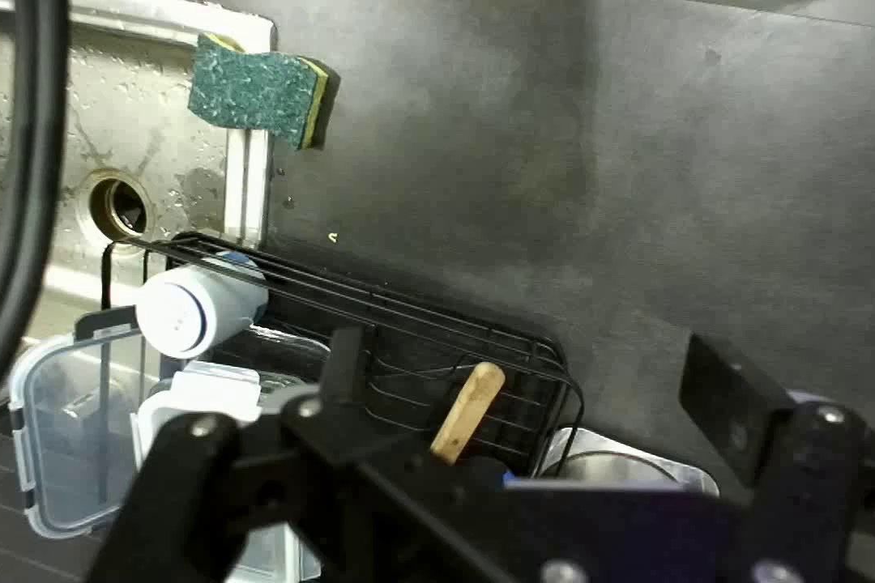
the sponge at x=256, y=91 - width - 6.7 centimetres.
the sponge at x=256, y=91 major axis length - 12.0 centimetres.
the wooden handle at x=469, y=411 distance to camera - 50.4 centimetres.
